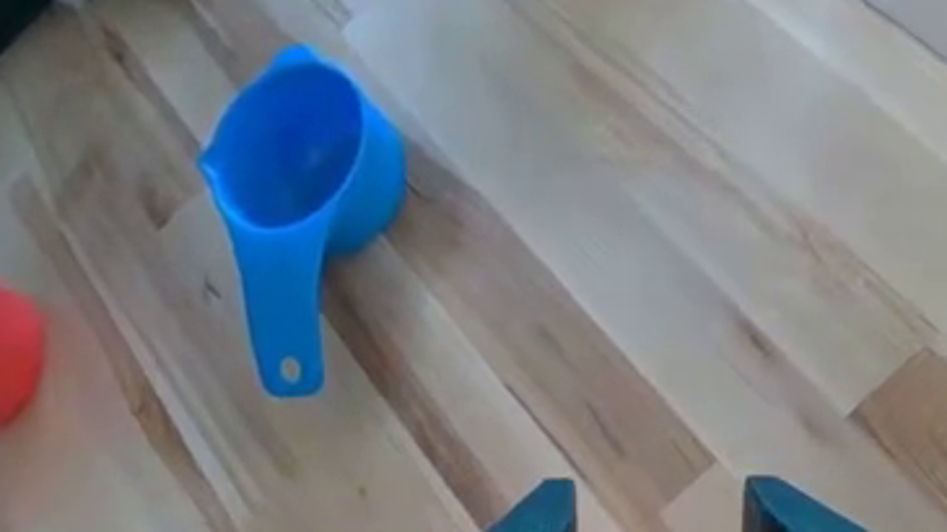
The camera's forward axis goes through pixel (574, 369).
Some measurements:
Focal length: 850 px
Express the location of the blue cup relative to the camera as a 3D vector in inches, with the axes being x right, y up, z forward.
(-5.2, 4.1, 15.3)

